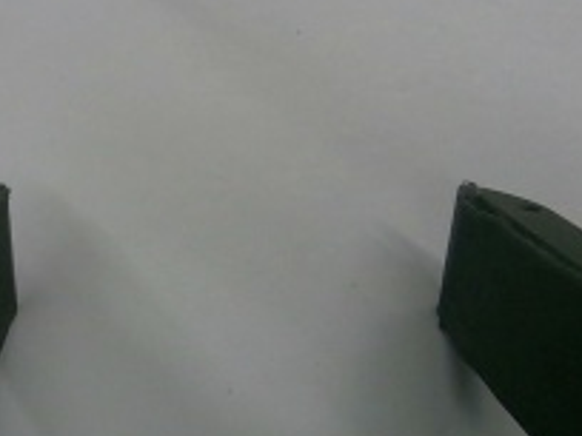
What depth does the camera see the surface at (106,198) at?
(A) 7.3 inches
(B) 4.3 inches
B
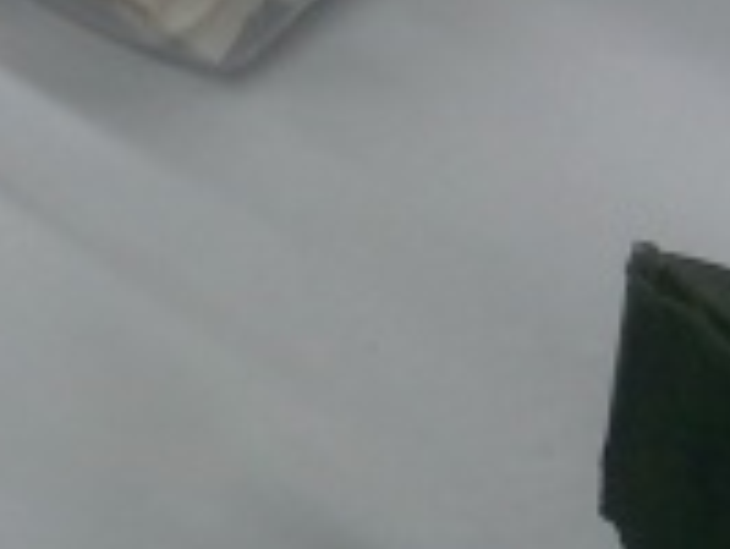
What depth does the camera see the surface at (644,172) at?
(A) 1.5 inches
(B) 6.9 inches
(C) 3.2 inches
B
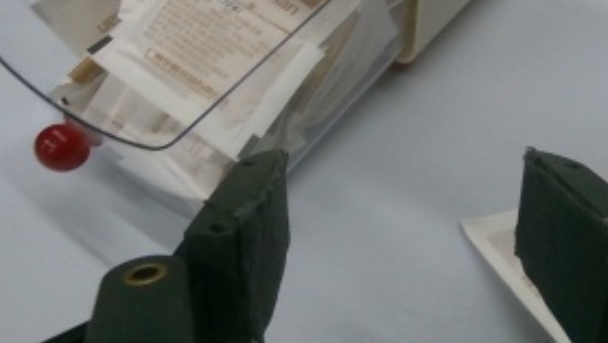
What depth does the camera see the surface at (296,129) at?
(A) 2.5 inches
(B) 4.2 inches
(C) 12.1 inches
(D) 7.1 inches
D
